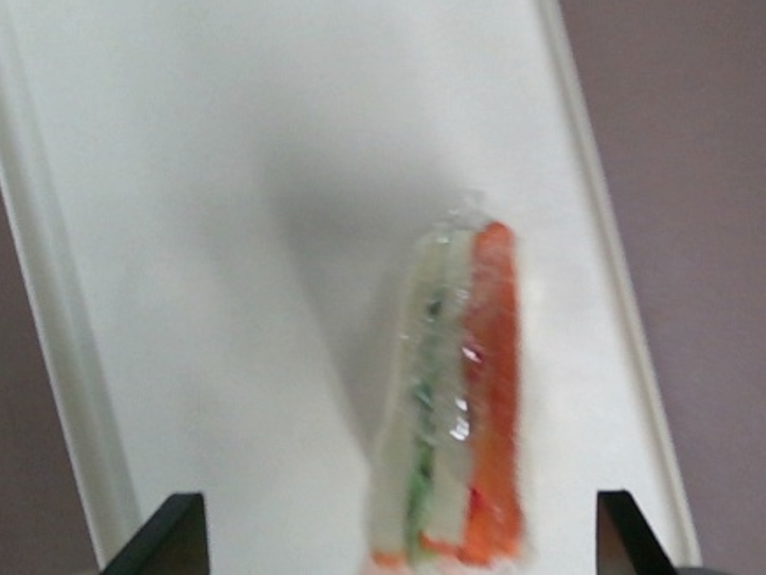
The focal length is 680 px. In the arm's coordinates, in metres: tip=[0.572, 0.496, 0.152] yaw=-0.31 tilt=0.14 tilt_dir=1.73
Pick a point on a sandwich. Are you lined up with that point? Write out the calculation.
Sandwich: at (447, 407)
Where the gripper would land: (439, 417)
Gap right in the picture ~ 0.002 m
Gap up in the picture ~ 0.003 m
Picture right, in the arm's axes = (cos(yaw), sin(yaw)) = (cos(-0.31), sin(-0.31)) = (0.952, -0.305)
Picture up, in the arm's axes = (-sin(yaw), cos(yaw)) = (0.305, 0.952)
Move = gap right * picture right + gap up * picture up = 0.002 * (0.952, -0.305) + 0.003 * (0.305, 0.952) = (0.003, 0.002) m
Target = tip + move = (0.572, 0.496) + (0.003, 0.002) = (0.575, 0.498) m
Distance to move = sqrt(0.003**2 + 0.002**2) = 0.004 m
Lined up (within 0.02 m)? 0.004 < 0.02, so yes
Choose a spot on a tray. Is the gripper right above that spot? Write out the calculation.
Tray: at (199, 108)
Where the gripper would land: (439, 417)
Gap right in the picture ~ -0.116 m
Gap up in the picture ~ 0.129 m
Picture right, in the arm's axes = (cos(yaw), sin(yaw)) = (cos(-0.31), sin(-0.31)) = (0.952, -0.305)
Picture up, in the arm's axes = (-sin(yaw), cos(yaw)) = (0.305, 0.952)
Move = gap right * picture right + gap up * picture up = -0.116 * (0.952, -0.305) + 0.129 * (0.305, 0.952) = (-0.071, 0.158) m
Target = tip + move = (0.572, 0.496) + (-0.071, 0.158) = (0.501, 0.654) m
Distance to move = sqrt((-0.071)**2 + 0.158**2) = 0.173 m
Lined up (within 0.02 m)? 0.173 >= 0.02, so no
